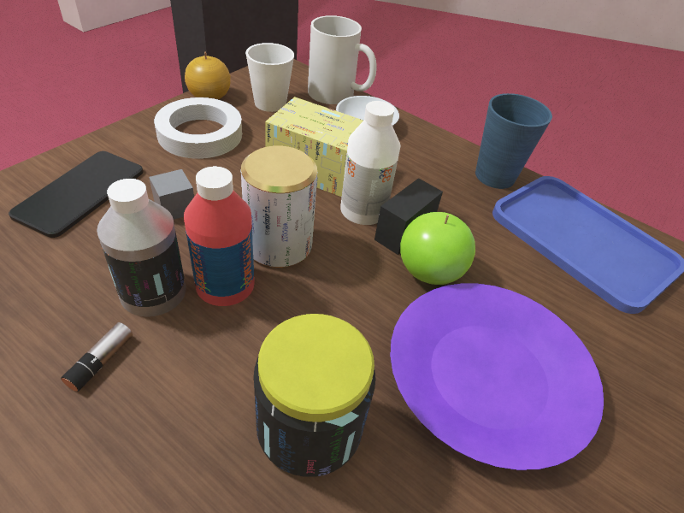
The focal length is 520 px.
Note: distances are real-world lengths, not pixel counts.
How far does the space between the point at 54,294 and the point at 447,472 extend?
400 millimetres

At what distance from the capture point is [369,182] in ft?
1.871

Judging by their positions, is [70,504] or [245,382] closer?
[70,504]

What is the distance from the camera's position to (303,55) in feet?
8.518

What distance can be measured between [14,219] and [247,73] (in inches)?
17.08

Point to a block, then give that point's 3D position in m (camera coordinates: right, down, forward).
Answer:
(172, 191), at (-0.187, -0.071, 0.568)

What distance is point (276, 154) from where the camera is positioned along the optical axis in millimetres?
511

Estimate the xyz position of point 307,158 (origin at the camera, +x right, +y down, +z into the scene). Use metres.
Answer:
(-0.034, -0.097, 0.511)

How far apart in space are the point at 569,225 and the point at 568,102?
2157 mm

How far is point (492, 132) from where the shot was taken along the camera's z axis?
640mm

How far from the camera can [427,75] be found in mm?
2567

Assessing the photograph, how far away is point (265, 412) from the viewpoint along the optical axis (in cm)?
35.5

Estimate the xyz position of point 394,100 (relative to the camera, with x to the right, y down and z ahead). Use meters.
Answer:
(0.241, -0.715, 2.364)

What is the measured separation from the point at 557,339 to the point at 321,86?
1.651 feet

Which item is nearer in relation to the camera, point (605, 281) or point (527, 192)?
point (605, 281)

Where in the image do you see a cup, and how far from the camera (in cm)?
(269, 75), 72.2 cm

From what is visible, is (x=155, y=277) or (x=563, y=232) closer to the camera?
(x=155, y=277)

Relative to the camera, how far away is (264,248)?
53.2 centimetres

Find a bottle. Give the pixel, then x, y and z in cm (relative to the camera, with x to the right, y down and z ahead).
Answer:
(370,165), at (3.1, -9.8, 55.4)

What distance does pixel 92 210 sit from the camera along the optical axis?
1.922 ft
